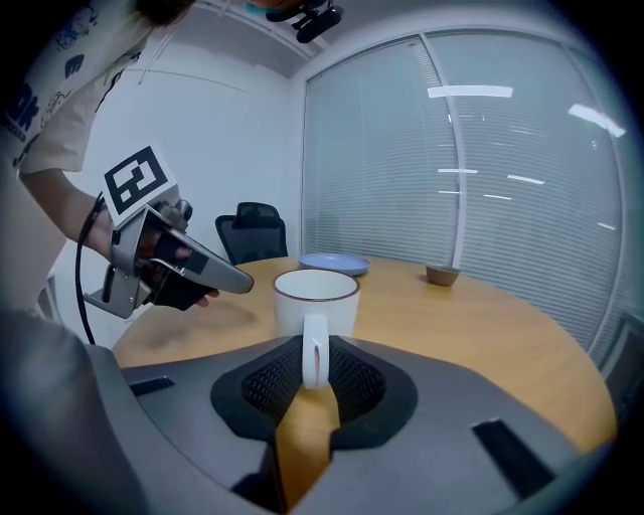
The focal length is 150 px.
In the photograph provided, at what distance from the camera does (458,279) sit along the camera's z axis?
463 millimetres

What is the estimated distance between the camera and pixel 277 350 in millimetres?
81

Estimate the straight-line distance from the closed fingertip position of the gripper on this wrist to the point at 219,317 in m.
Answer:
0.192

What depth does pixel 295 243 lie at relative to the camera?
50.98 inches

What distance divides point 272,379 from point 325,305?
0.202 feet

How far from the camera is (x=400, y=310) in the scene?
0.259m

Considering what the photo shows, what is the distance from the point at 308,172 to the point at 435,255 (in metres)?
1.111

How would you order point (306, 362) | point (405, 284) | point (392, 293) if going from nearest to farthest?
1. point (306, 362)
2. point (392, 293)
3. point (405, 284)

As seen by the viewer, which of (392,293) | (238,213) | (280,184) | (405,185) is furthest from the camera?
(280,184)

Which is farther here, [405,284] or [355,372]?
[405,284]

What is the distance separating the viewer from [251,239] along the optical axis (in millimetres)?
917

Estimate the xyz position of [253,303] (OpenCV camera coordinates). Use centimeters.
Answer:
(-12.7, 8.2, 26.5)

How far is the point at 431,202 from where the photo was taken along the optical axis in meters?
0.637

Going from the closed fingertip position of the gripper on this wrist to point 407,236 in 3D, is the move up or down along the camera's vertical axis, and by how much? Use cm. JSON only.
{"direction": "up", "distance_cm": 17.6}

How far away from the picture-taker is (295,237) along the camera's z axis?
50.88 inches

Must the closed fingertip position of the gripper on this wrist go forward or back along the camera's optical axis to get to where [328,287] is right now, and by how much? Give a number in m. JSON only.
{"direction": "forward", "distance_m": 0.050}

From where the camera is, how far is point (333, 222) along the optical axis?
3.492ft

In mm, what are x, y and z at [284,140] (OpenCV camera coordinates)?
(-333, -1090, 1156)

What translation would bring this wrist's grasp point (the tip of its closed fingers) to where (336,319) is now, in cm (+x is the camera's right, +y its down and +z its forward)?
(1.9, -0.6, 0.8)

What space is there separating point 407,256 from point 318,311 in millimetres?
800

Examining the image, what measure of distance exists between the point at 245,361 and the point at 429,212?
876 mm

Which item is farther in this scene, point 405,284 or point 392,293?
point 405,284

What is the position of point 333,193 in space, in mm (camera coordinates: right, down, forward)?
(91, -474, 1035)

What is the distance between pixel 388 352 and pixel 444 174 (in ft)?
2.917

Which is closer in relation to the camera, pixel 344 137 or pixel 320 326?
pixel 320 326

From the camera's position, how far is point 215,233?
957mm

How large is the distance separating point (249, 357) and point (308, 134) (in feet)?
5.160
